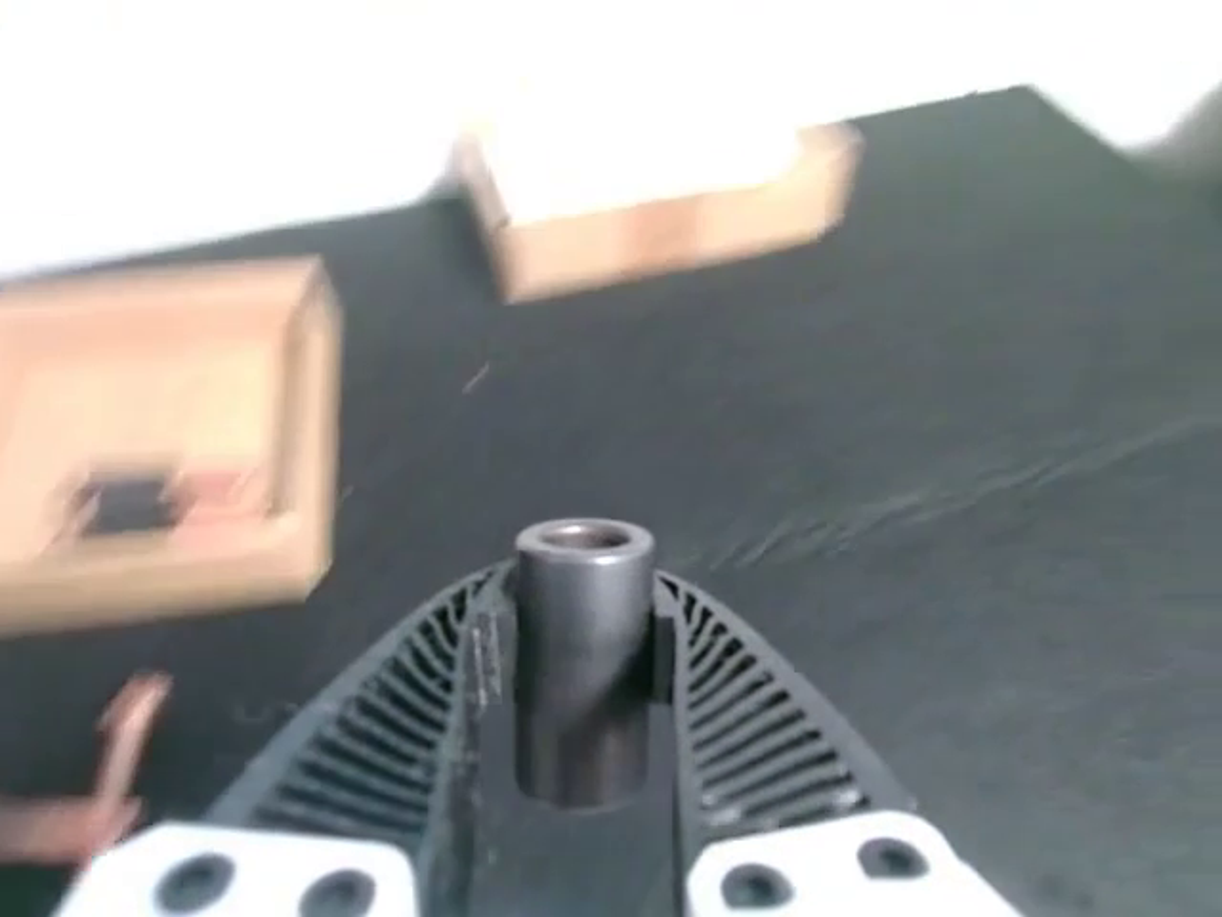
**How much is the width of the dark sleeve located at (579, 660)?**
1.7 centimeters

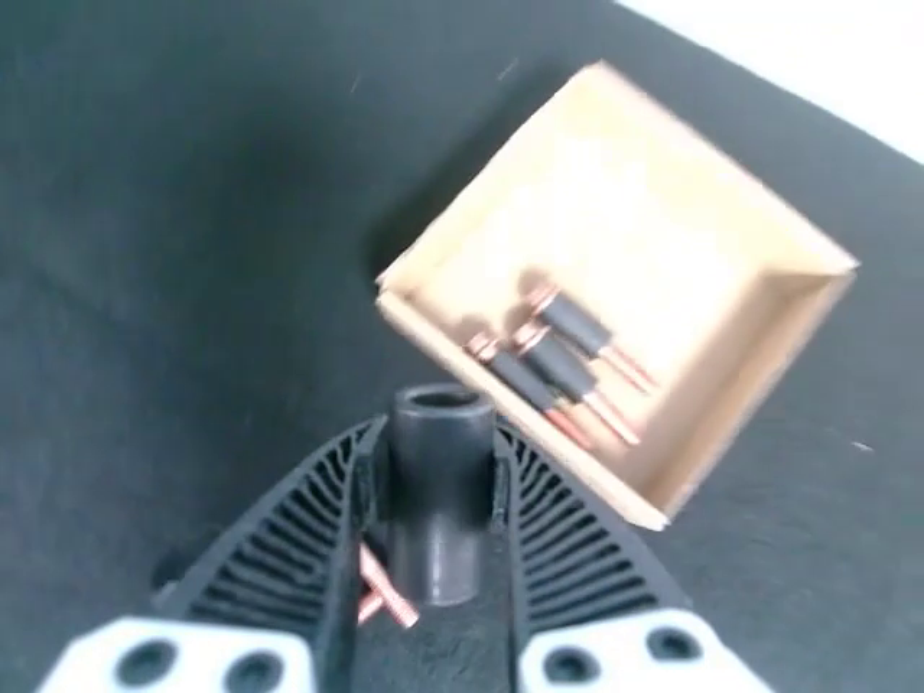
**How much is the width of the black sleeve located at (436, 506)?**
1.9 centimeters

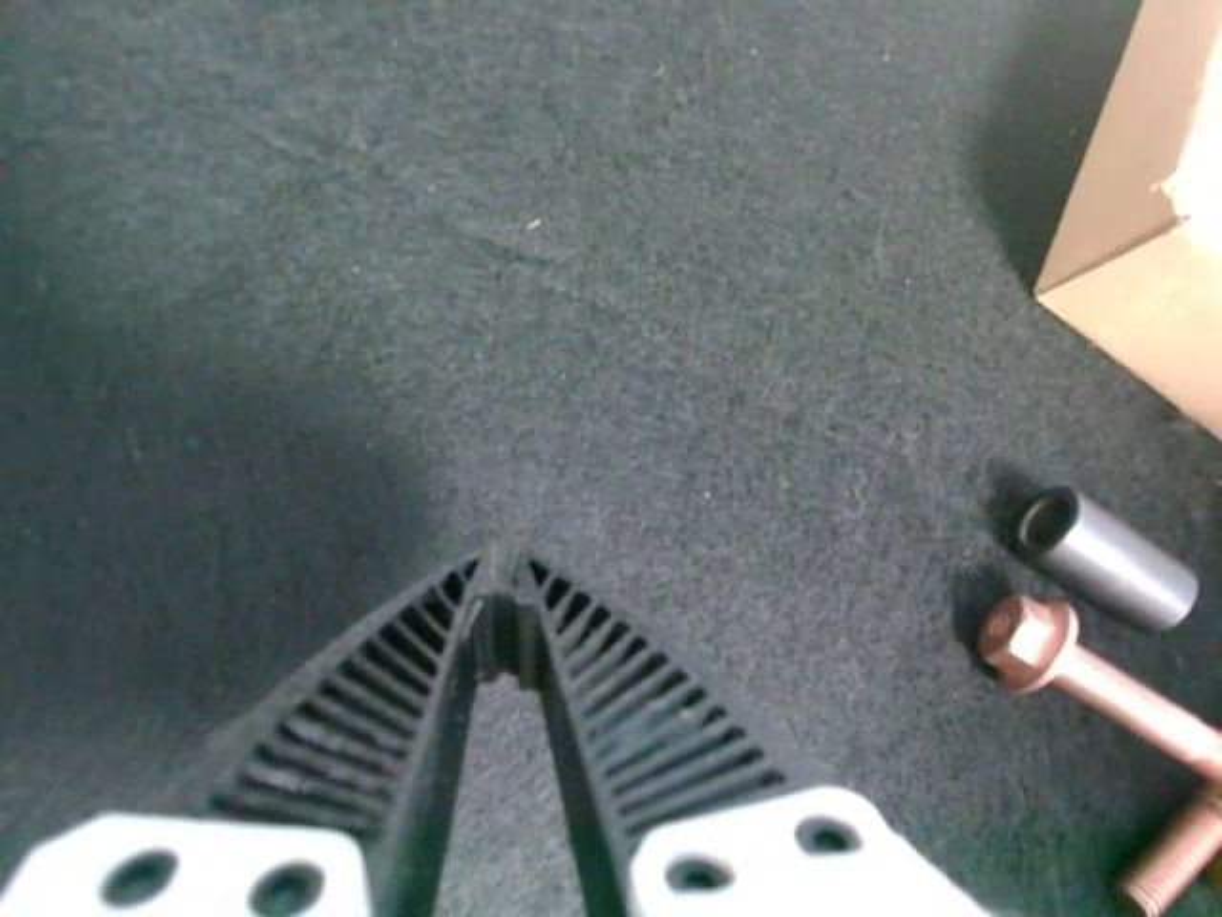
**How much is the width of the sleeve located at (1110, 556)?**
1.6 centimeters

